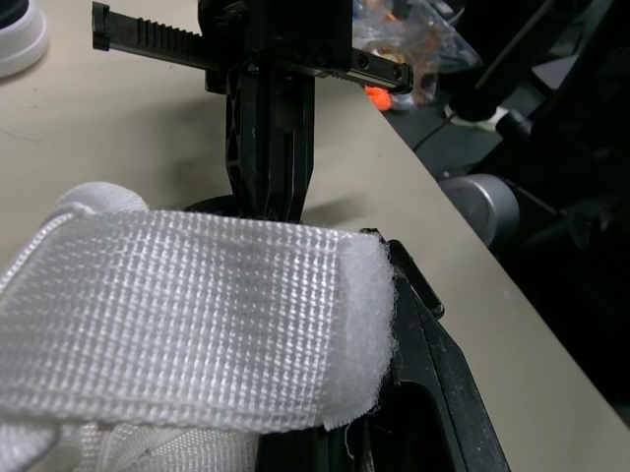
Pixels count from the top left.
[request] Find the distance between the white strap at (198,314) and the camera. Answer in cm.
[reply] About 5.3 centimeters.
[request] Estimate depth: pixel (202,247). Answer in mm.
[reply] About 56 millimeters.
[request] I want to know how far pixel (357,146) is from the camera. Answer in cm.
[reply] About 23.0 centimeters.
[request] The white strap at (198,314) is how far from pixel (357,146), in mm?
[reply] About 193 millimeters.
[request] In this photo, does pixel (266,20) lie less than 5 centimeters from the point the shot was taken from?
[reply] No.
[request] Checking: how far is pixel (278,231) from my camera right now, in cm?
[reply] About 5.6 centimeters.
